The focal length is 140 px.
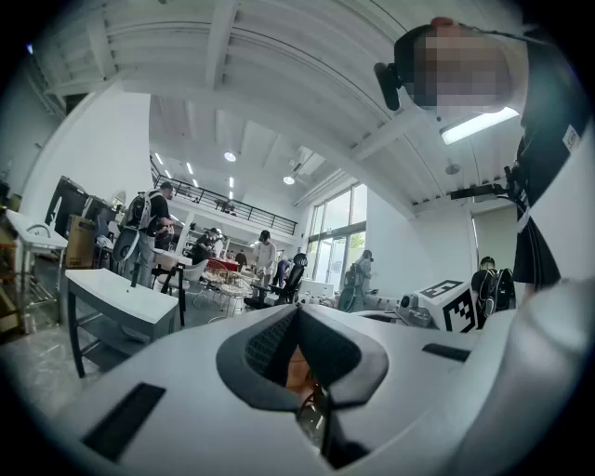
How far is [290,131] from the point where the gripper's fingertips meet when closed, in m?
1.783

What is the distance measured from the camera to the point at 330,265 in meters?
5.257

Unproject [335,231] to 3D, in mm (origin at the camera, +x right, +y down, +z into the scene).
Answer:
(1575, -150, 5569)

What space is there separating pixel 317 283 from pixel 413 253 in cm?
268.0

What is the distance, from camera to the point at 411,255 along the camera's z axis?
2390 millimetres

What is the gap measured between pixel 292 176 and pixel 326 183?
1.603 m

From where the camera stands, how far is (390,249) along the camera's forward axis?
9.448 ft

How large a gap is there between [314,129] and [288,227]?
6303 millimetres

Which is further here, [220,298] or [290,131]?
[220,298]

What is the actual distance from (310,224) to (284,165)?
10.287ft

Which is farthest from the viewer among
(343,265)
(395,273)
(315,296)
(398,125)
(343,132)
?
(343,265)

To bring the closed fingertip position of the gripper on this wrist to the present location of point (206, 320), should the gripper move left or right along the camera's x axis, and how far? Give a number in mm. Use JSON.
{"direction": "left", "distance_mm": 1211}

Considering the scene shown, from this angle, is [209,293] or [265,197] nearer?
[209,293]

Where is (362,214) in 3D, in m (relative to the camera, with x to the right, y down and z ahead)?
(2.267, -0.705, 4.550)

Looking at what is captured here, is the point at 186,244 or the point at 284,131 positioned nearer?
the point at 284,131

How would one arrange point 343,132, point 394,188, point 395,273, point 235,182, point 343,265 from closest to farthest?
point 343,132 → point 394,188 → point 395,273 → point 343,265 → point 235,182

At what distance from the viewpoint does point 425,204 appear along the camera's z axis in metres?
2.334

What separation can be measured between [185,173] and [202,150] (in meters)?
1.547

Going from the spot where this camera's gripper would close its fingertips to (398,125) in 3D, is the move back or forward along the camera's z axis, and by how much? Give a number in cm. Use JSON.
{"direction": "forward", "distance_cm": 93.3}

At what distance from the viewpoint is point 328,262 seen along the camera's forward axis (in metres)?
5.370

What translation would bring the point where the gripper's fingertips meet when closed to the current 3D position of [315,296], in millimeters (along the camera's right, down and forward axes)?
(558, 1752, 3787)

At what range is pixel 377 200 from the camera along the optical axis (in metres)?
3.617

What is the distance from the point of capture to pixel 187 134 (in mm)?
3815

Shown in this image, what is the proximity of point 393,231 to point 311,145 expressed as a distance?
2723 millimetres

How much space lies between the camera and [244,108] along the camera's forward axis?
1.139 meters

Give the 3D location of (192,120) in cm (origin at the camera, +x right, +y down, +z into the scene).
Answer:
(-352.6, -391.0, 332.1)

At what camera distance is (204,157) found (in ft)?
16.184
